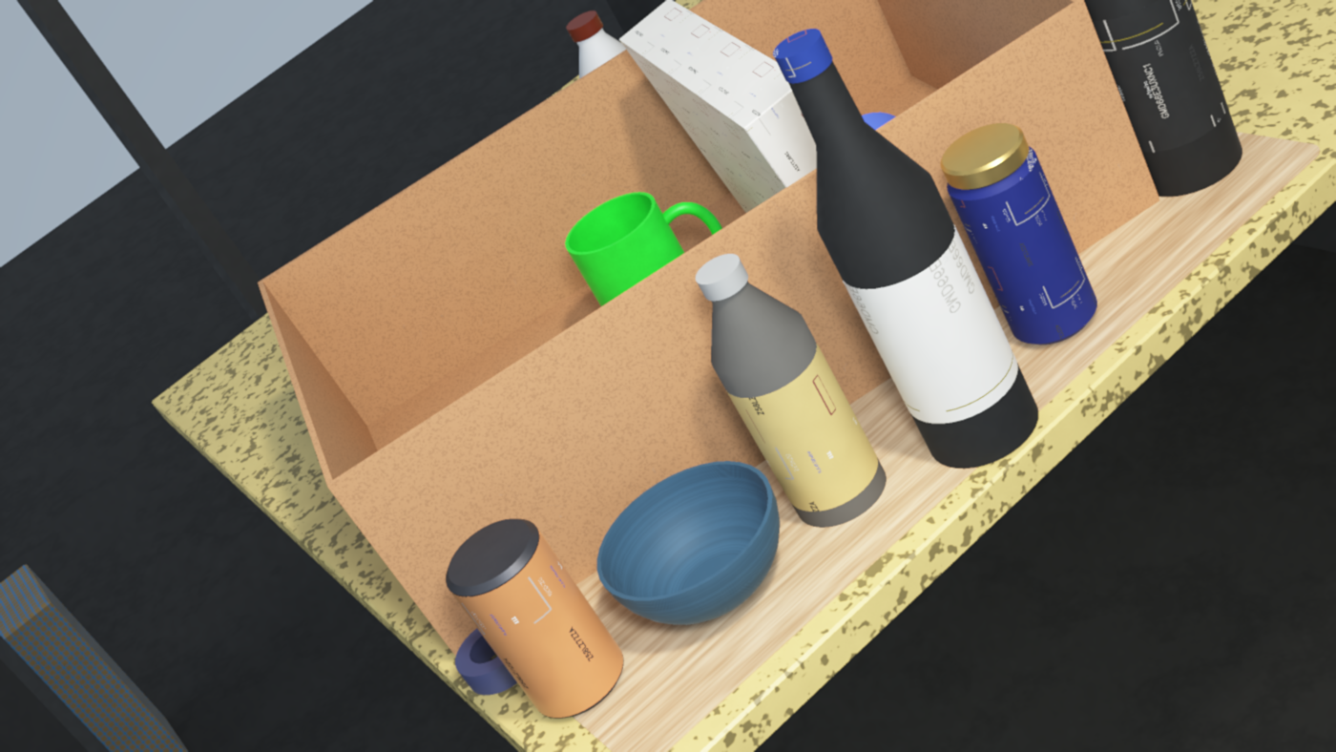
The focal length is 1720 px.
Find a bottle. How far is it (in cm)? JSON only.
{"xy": [908, 274], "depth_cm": 102.8}
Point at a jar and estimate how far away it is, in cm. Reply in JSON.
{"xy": [1018, 234], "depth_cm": 111.8}
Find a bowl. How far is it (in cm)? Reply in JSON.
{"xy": [693, 544], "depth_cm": 116.5}
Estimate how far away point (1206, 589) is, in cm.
201.3
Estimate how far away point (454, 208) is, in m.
1.495
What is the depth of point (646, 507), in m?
1.162
